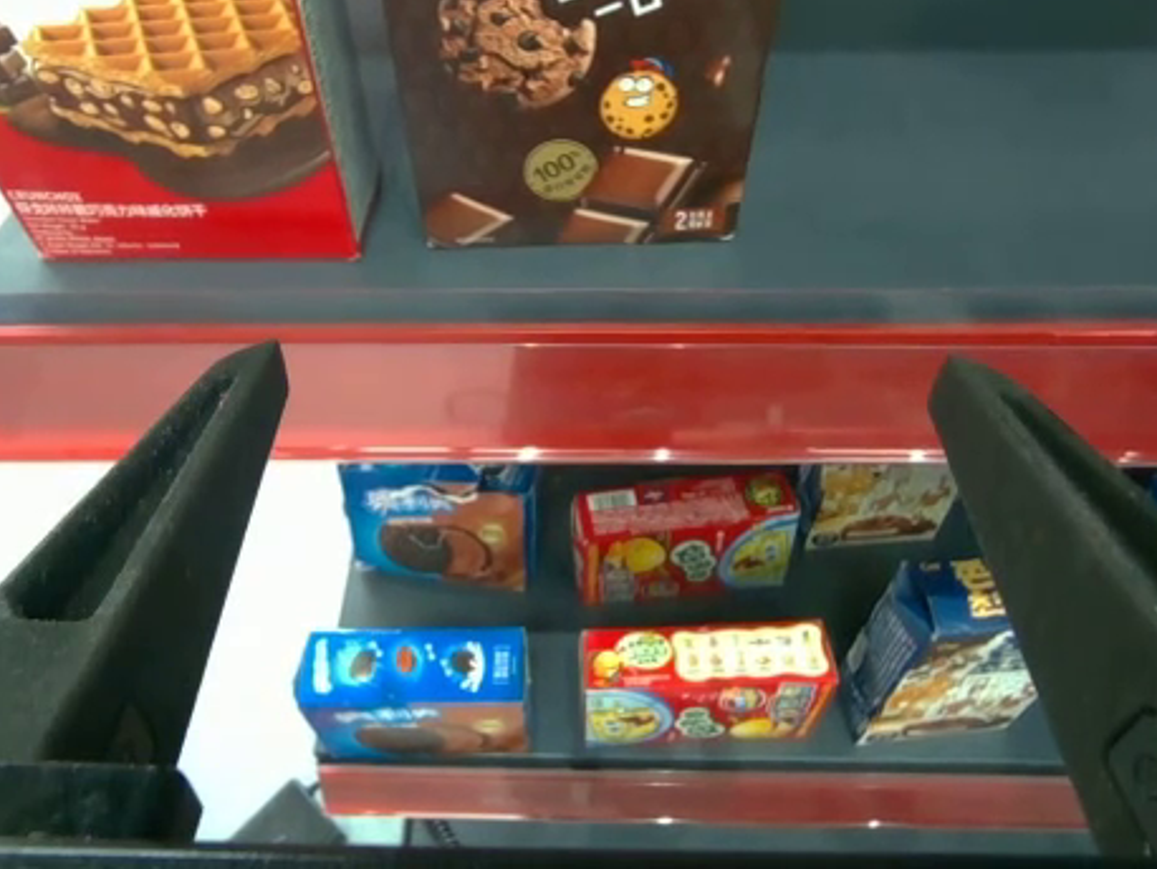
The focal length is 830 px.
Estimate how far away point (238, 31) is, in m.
0.189
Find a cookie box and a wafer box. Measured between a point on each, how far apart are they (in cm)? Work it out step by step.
Cookie box: at (582, 87), depth ≈ 20.1 cm
Wafer box: at (152, 99), depth ≈ 20.1 cm
Difference across the image ≈ 10.5 cm
Depth difference = 20.1 - 20.1 = 0.0 cm
Total distance = sqrt(difference across the image^2 + depth difference^2) = sqrt(10.5^2 + 0.0^2) = 10.5 cm
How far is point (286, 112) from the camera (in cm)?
20.5
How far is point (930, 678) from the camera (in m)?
0.468
